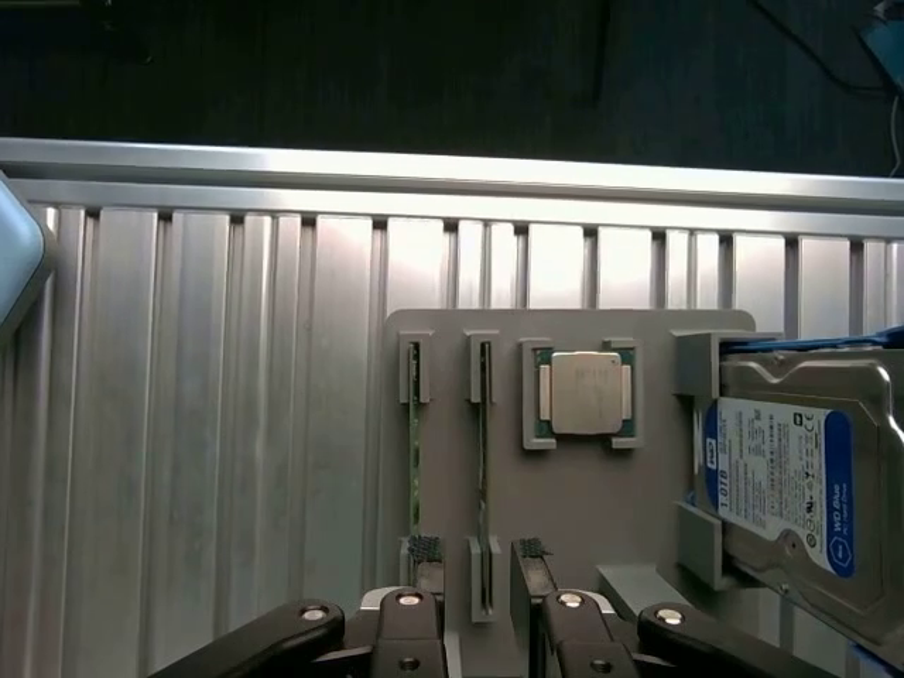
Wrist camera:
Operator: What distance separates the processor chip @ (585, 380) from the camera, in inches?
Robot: 11.5
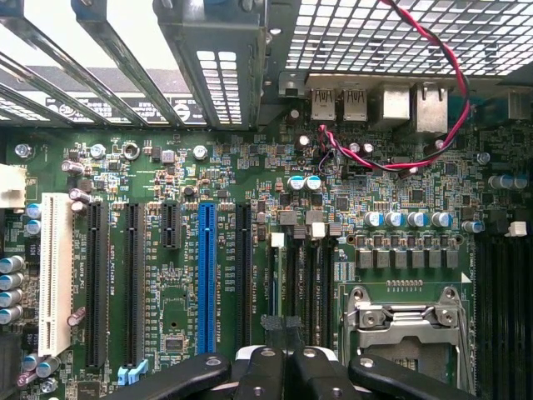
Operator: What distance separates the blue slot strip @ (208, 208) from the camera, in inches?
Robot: 7.3
